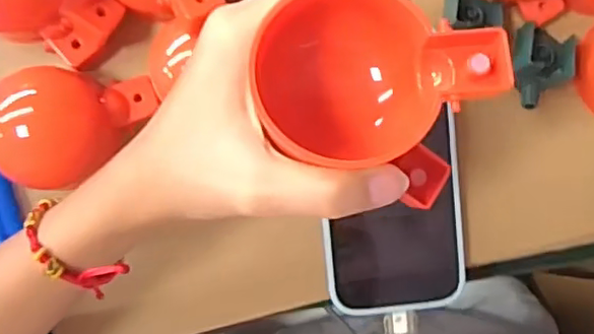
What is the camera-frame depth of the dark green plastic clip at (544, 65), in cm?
33.2
